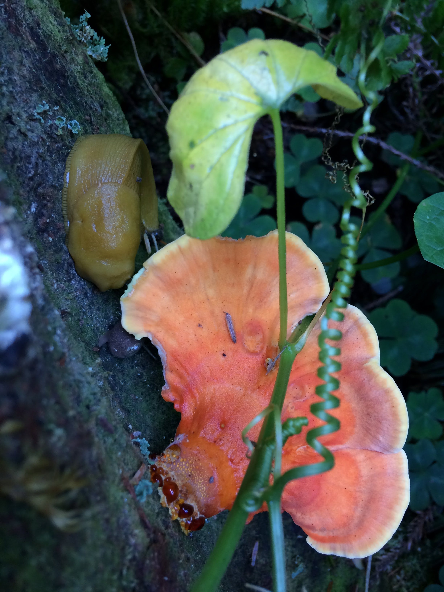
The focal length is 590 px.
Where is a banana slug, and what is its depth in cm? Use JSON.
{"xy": [108, 206], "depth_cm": 24.7}
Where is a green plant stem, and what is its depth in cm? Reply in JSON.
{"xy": [280, 230], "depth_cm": 22.2}
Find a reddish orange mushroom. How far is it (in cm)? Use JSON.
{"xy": [245, 390], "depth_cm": 24.5}
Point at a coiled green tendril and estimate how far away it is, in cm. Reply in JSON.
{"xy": [327, 332], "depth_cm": 20.9}
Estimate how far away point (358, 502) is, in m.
0.243
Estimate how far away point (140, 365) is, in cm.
25.8
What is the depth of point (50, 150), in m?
0.240
